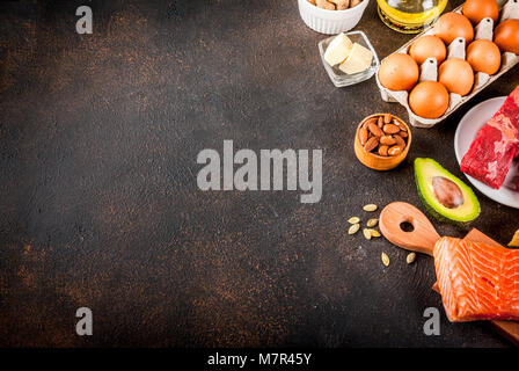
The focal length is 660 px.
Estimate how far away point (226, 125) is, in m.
0.883
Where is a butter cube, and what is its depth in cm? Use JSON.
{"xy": [337, 50], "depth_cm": 85.2}
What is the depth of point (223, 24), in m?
0.946
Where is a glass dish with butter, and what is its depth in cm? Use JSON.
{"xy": [349, 58], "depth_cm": 86.1}
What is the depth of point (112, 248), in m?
0.828
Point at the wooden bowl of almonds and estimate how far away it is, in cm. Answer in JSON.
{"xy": [382, 142], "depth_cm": 80.7}
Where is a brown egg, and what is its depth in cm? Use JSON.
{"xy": [454, 28], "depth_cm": 83.7}
